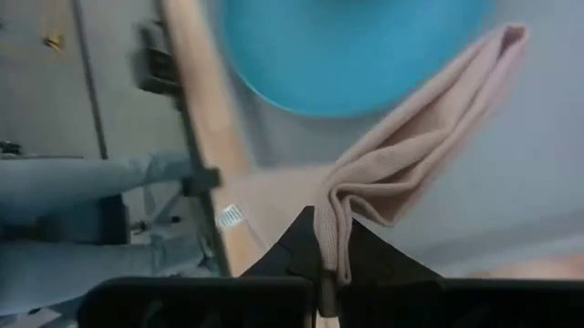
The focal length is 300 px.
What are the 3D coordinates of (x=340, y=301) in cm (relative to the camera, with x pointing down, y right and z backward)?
(3.7, 1.3, -8.1)

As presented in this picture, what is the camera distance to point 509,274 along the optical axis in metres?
0.220

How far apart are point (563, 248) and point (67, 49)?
2.666 m

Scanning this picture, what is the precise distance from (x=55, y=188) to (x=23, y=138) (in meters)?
2.034

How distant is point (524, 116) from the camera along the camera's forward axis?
219 millimetres

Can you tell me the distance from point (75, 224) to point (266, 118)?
0.957 metres

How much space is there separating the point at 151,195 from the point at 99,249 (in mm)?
677

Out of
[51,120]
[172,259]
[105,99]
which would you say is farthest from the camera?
[51,120]

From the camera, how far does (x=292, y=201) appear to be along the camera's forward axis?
0.988 ft

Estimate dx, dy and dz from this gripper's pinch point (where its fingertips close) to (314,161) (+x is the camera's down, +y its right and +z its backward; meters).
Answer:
(-0.023, 0.010, -0.183)

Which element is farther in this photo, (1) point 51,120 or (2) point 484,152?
(1) point 51,120

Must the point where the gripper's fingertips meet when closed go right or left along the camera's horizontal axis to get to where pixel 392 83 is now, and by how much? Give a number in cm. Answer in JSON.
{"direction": "right", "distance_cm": 7.4}

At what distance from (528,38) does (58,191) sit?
3.573ft

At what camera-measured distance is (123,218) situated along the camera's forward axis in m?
1.112

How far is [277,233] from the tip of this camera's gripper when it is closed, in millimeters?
214

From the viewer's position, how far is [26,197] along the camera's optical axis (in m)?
0.793

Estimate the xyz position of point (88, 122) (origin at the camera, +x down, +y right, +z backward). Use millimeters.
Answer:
(-285, -1324, -1910)

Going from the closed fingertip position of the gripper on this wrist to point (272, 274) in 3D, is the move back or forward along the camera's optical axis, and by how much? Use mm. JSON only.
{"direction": "back", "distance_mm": 49}

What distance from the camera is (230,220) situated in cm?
34.4

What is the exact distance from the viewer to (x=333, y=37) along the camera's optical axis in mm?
281

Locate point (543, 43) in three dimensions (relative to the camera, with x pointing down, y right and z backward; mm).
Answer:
(-90, 182, -214)

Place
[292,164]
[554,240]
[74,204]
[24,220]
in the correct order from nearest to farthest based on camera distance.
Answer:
[554,240]
[292,164]
[24,220]
[74,204]

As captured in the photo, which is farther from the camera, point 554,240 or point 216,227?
point 216,227

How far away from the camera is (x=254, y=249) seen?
33.0 cm

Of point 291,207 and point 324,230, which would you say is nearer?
point 324,230

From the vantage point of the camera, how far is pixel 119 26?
1.763 meters

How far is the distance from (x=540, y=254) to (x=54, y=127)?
2.690 m
